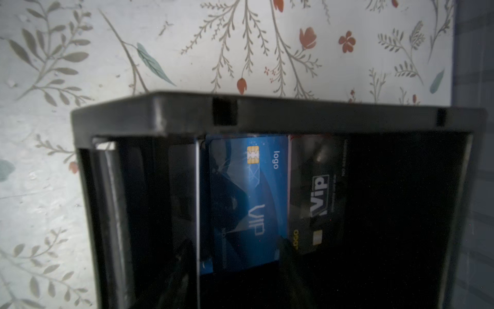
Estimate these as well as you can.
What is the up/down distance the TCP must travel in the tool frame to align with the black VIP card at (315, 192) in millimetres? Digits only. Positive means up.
5
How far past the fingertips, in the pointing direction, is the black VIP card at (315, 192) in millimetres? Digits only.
40
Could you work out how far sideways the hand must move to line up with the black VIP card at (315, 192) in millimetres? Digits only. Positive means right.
56
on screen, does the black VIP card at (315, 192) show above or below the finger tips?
above
